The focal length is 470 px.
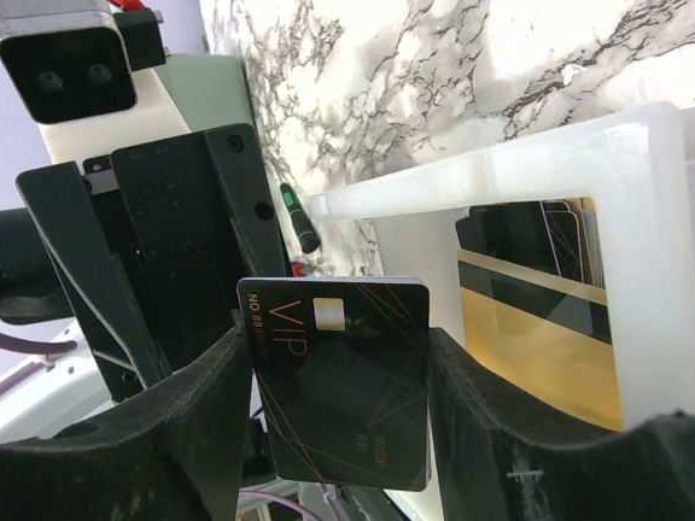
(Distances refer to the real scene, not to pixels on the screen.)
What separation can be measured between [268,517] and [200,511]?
126.37 inches

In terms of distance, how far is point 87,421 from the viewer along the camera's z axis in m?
0.078

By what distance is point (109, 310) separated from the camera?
6.65 inches

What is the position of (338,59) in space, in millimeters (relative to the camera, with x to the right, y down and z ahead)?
(-6, -137, 325)

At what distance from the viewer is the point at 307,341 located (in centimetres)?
13.6

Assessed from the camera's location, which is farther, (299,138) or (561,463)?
(299,138)

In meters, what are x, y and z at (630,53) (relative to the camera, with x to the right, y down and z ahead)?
(0.082, -0.060, 0.135)

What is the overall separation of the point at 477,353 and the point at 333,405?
0.303 ft

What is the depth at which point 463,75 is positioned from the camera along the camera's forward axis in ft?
0.678

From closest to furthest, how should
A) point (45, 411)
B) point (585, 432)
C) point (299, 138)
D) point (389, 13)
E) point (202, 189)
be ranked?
point (585, 432)
point (202, 189)
point (389, 13)
point (45, 411)
point (299, 138)

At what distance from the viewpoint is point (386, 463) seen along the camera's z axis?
0.486 ft

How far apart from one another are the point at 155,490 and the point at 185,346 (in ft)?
0.502

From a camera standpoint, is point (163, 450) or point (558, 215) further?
point (558, 215)

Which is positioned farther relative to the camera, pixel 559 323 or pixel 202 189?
pixel 202 189

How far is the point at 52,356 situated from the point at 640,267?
393 mm

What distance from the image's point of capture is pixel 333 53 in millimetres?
331

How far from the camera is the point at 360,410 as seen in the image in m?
0.142

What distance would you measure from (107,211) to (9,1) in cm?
8.0

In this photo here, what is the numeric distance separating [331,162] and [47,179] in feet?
0.755

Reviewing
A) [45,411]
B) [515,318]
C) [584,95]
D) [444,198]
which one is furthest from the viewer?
[45,411]

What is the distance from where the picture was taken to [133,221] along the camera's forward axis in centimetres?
20.4

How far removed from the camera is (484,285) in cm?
19.7

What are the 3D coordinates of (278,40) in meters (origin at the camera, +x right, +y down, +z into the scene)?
(-0.063, -0.201, 0.438)
